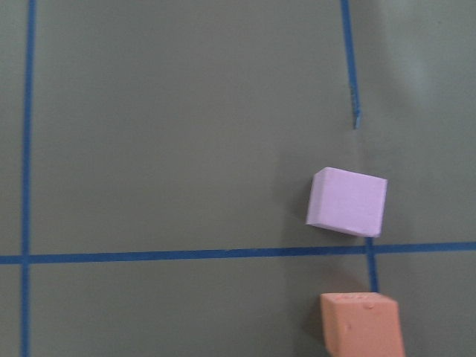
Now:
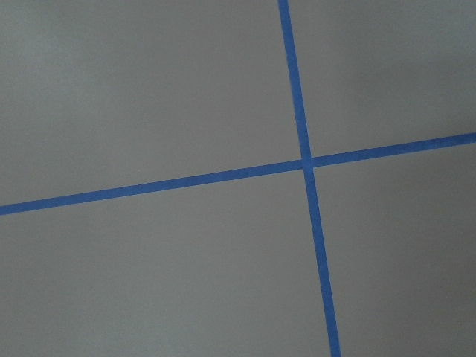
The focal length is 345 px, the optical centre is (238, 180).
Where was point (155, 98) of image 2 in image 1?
out of view
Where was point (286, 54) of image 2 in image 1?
[25, 164]
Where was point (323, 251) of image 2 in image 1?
[22, 340]
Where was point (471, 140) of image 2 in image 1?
[162, 258]
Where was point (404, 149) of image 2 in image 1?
[106, 258]
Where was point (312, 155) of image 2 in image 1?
[30, 253]
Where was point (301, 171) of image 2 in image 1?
[18, 266]
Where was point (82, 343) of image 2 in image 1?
out of view
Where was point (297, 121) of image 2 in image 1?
[23, 222]
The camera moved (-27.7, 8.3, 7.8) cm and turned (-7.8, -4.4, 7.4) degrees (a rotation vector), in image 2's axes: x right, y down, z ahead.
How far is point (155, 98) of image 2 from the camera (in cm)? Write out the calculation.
In image 1: out of view, so can't triangulate
Depth by eye ~ 36.4 cm
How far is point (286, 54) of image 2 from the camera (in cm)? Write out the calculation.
In image 1: (25, 164)
Lens distortion: small
Corrected for the turn = (25, 164) rotated by (7.8, 4.4, -7.4) degrees = (55, 143)
Parallax in x = 55 - 286 = -231 px
Pixels from centre = 55 - 238 = -183 px
Depth = (focal length * move right - pixels from centre * move ahead) / parallax = (345 * (-27.7) - (-183) * 7.8) / (-231) = (-9556.5 - (-1427.4)) / (-231) = -8129.1 / (-231) = 35.2 cm
